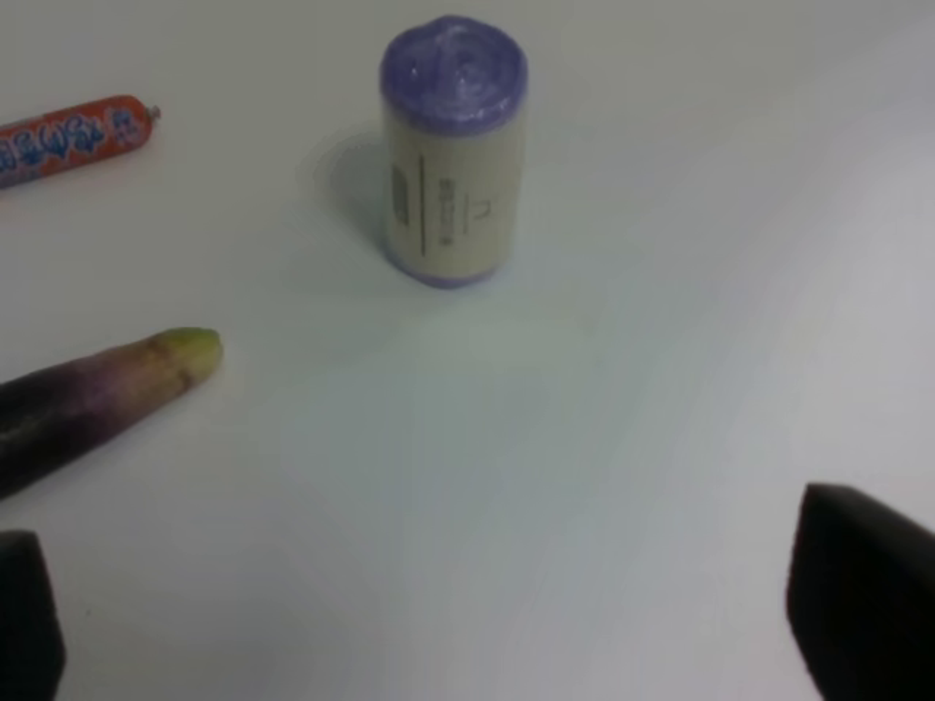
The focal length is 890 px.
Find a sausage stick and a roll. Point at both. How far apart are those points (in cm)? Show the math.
Sausage stick: pixel (66, 139), depth ≈ 47.1 cm
Roll: pixel (452, 154), depth ≈ 36.8 cm
Offset across the image ≈ 20.6 cm
Depth offset = 47.1 − 36.8 = 10.3 cm
Total distance = √(offset across the image² + depth offset²) = √(20.6² + 10.3²) = 23.0 cm
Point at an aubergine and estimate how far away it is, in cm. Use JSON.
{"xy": [104, 395], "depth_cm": 38.2}
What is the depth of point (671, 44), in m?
0.56
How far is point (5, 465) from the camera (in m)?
0.36
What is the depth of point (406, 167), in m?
0.38
